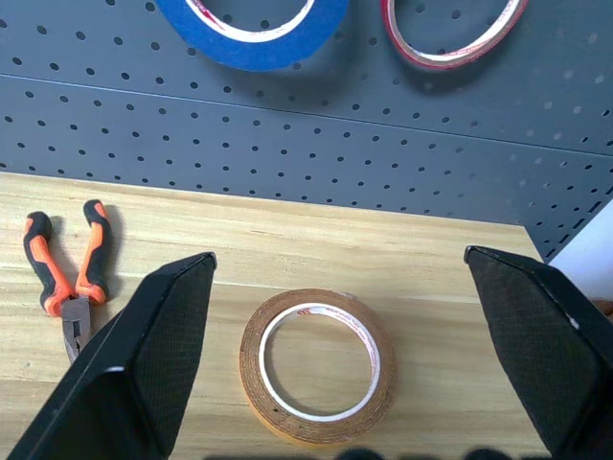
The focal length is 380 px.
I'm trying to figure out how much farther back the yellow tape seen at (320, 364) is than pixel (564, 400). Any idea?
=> The yellow tape seen at (320, 364) is farther by 181 mm.
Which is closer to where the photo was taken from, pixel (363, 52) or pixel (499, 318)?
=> Pixel (499, 318), it seems.
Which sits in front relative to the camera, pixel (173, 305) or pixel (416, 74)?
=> Pixel (173, 305) is nearer.
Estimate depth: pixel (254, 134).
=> It's 306 mm away.
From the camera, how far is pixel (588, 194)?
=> It's about 357 mm away.
